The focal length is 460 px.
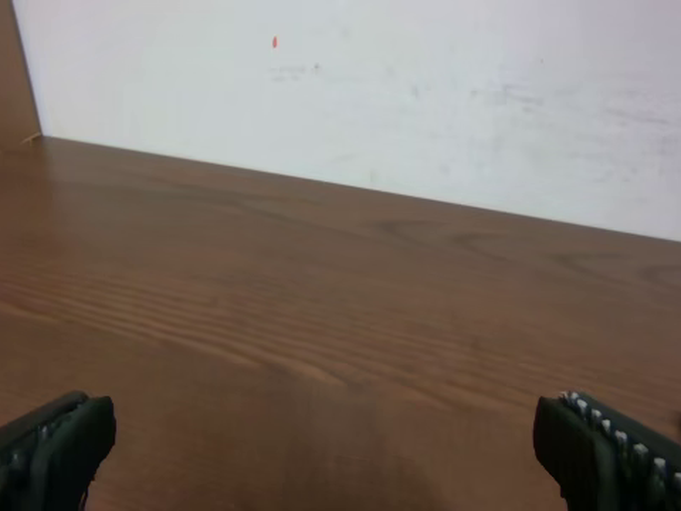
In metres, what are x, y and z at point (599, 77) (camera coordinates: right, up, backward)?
(0.286, 0.197, -0.514)

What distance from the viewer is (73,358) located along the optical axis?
0.31 metres

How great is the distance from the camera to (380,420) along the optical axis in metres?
0.30

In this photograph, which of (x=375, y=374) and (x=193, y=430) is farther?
(x=375, y=374)

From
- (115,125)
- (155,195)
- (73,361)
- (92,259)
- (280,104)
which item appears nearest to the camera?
(73,361)

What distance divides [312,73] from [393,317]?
33.1 cm

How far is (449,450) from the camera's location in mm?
286

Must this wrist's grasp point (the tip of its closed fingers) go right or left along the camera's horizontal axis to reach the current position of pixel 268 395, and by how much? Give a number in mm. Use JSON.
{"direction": "left", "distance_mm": 44}

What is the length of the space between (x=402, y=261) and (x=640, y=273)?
0.875 ft

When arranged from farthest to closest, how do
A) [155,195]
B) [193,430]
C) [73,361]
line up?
[155,195], [73,361], [193,430]

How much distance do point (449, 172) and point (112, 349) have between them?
0.44 meters

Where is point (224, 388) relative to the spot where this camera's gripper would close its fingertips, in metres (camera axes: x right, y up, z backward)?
(-0.074, -0.055, -0.211)

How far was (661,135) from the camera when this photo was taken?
1.747ft

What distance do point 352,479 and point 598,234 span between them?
0.47 metres

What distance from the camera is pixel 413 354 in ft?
1.17

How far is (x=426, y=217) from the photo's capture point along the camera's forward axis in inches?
22.21

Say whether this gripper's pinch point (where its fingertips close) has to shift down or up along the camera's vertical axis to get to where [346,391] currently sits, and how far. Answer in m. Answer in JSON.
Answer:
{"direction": "down", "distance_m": 0.059}

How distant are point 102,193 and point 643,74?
61.8 centimetres

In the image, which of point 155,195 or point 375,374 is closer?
point 375,374

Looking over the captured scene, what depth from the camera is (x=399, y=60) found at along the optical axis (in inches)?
21.14

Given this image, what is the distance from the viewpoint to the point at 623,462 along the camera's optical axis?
0.08m

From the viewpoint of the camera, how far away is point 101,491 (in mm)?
238

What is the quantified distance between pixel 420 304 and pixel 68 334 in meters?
0.28

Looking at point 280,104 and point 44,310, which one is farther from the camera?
point 280,104

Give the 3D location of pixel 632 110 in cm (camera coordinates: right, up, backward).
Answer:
(32.9, 16.4, -52.5)

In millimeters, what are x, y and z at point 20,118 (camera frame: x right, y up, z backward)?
(-441, 189, -619)

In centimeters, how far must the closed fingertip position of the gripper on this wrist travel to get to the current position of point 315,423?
21.0
